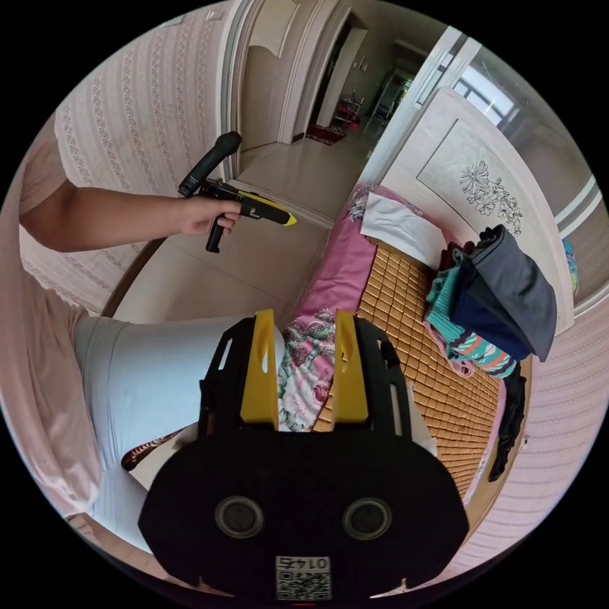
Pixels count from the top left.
Pixel (x=235, y=398) is at a depth of 63 mm.
In camera coordinates, pixel (x=261, y=444) has a depth of 45 mm.
Pixel (x=357, y=398) has a depth from the camera of 64 mm.
From the lens, pixel (x=316, y=438) is about 47 mm away.
From the viewpoint of this photo, pixel (x=235, y=458) is 40 mm away.
Seen from the camera, pixel (x=351, y=448) lies at a depth of 43 mm.
